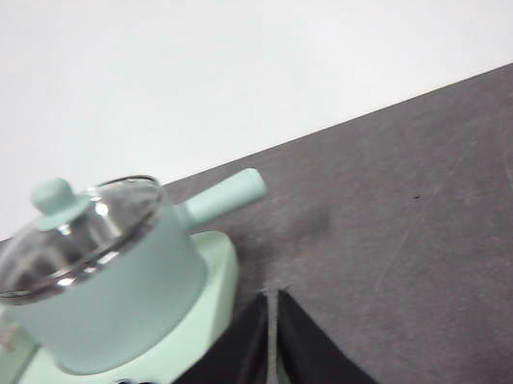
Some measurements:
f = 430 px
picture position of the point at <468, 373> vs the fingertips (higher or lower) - lower
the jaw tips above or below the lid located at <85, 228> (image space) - below
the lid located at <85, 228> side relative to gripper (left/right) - left
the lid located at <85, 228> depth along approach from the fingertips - 200 mm
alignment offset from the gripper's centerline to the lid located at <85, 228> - 142 mm left / 67 mm down
